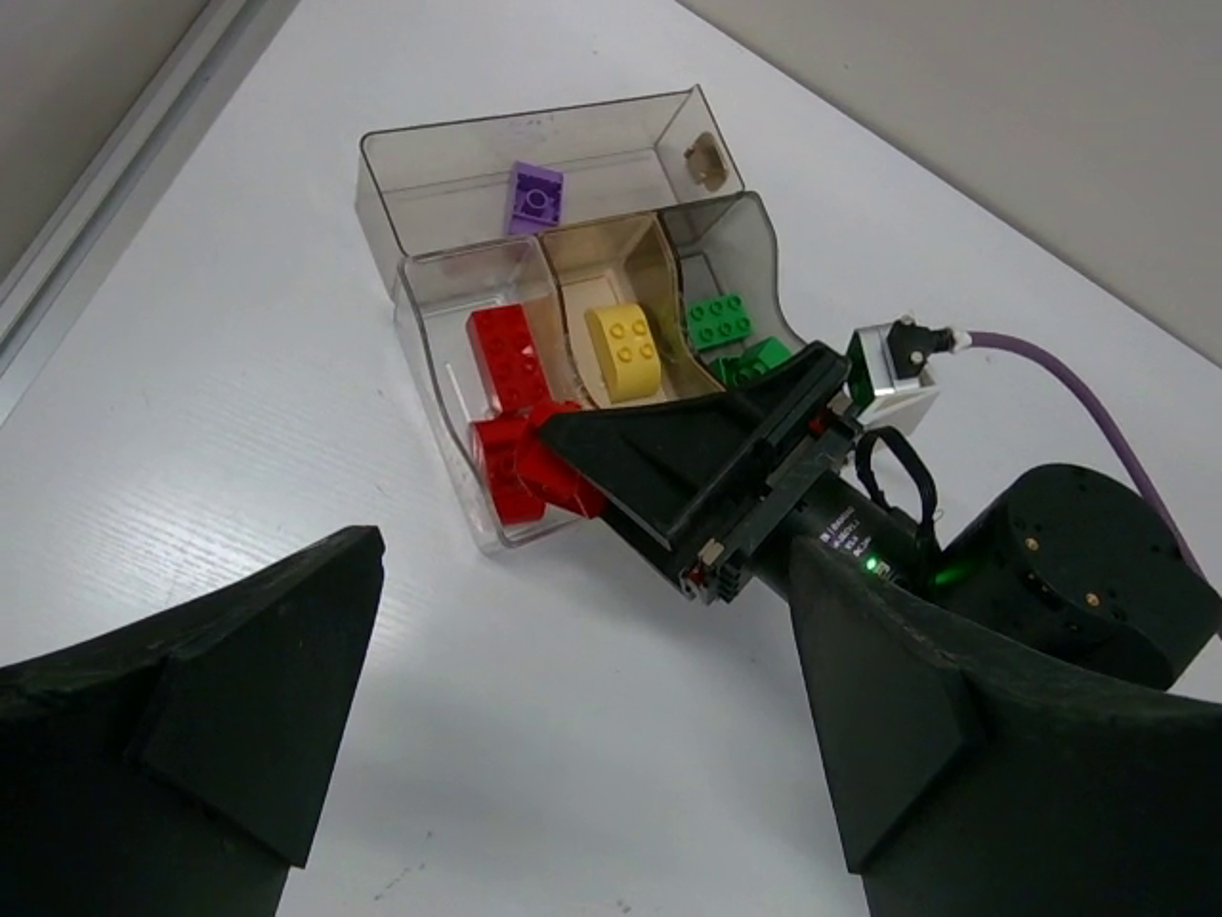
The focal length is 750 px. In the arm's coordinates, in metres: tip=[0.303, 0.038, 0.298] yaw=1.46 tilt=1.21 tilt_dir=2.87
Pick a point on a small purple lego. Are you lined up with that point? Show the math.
Small purple lego: pixel (537, 190)
Where the gripper would land if lowered straight down: (399, 637)
Offset right in the picture ≈ 0.058 m
Offset up in the picture ≈ 0.280 m
Picture right, in the arm's axes = (cos(yaw), sin(yaw)) = (cos(1.46), sin(1.46)) = (0.111, 0.994)
Picture up, in the arm's axes = (-sin(yaw), cos(yaw)) = (-0.994, 0.111)
Move = offset right × picture right + offset up × picture up = 0.058 × (0.111, 0.994) + 0.280 × (-0.994, 0.111) = (-0.272, 0.089) m
Goal = tip + move = (0.303, 0.038) + (-0.272, 0.089) = (0.031, 0.127) m
Distance to move = √((-0.272)² + 0.089²) = 0.286 m
Lined up (within 0.02 m)? 0.286 ≥ 0.02, so no
